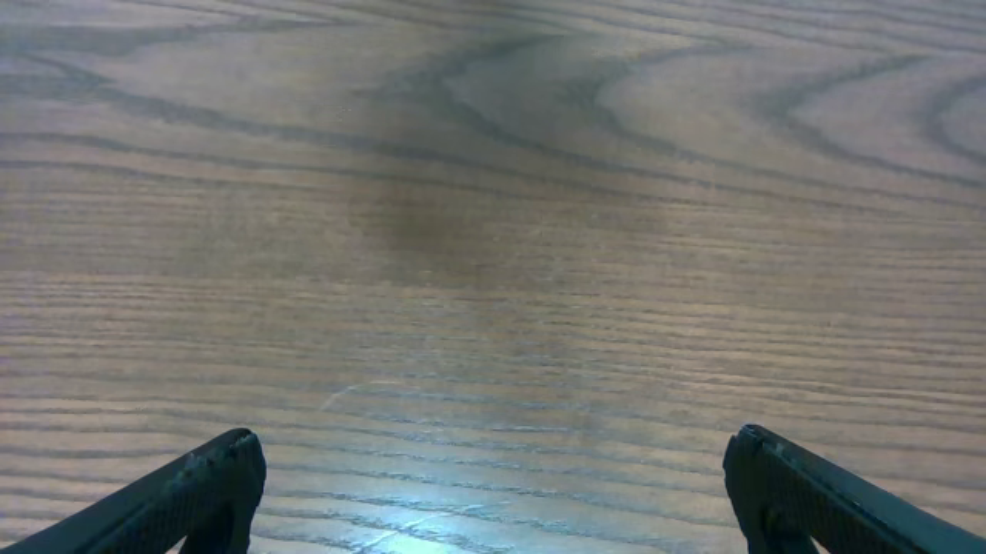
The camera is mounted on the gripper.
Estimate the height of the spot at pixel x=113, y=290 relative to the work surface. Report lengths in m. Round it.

It's 0.00 metres up.

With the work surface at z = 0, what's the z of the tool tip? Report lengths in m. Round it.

The drop is 0.16 metres.

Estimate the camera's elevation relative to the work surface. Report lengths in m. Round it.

The camera is at 0.26 metres.

